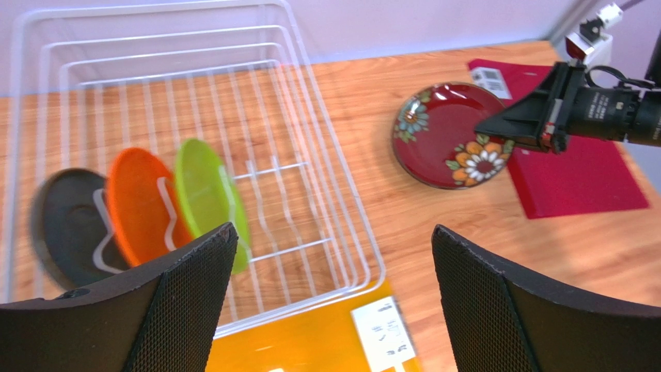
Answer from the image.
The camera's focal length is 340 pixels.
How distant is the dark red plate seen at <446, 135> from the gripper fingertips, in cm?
39.6 centimetres away.
